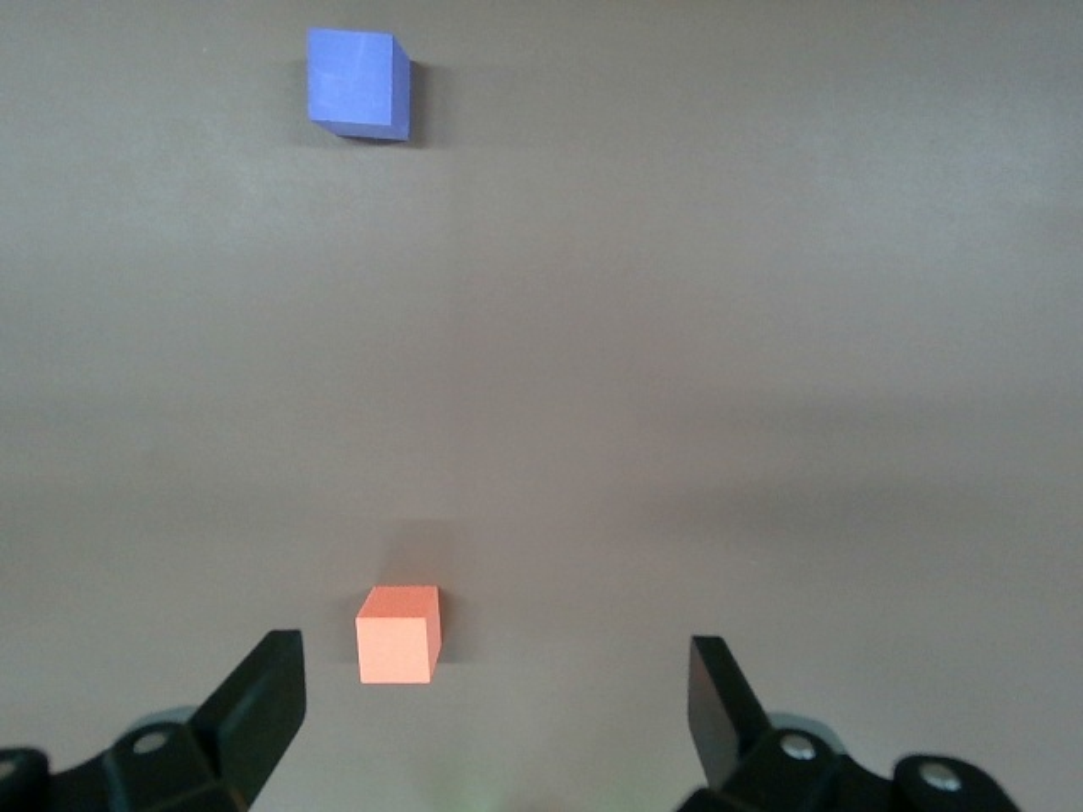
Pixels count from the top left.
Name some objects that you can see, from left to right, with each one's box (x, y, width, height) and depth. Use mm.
blue cube: [308, 29, 102, 111]; 458 mm
orange cube: [355, 585, 87, 98]; 556 mm

